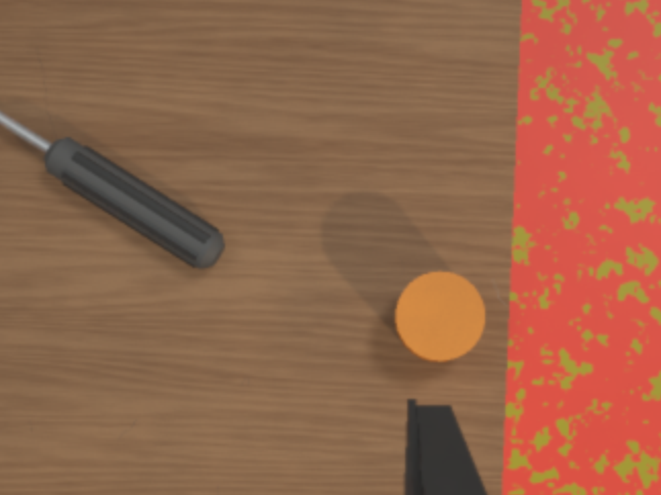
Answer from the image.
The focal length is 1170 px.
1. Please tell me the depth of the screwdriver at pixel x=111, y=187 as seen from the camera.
Looking through the camera, the screwdriver at pixel x=111, y=187 is about 42.1 cm away.
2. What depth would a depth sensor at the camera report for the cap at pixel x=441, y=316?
In camera coordinates, the cap at pixel x=441, y=316 has a depth of 40.1 cm.
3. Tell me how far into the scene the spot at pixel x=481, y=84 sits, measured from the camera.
Seen from the camera, the spot at pixel x=481, y=84 lies at a depth of 43.5 cm.
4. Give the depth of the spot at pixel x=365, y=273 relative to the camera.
As far as I can tell, the spot at pixel x=365, y=273 is 42.9 cm from the camera.
